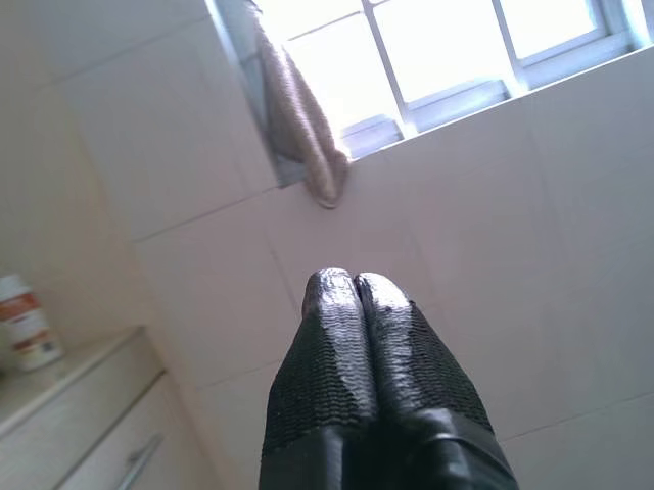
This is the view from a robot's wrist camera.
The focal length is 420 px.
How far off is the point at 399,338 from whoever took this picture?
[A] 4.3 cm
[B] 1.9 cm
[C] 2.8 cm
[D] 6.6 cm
D
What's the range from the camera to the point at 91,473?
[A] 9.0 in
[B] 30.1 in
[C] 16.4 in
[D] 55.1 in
C
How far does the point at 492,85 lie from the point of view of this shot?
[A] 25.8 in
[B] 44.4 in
A
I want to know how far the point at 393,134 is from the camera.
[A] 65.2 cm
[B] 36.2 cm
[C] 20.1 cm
A
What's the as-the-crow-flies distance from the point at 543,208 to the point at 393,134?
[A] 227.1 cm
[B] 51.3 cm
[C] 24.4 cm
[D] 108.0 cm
C
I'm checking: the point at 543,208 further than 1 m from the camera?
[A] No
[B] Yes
A
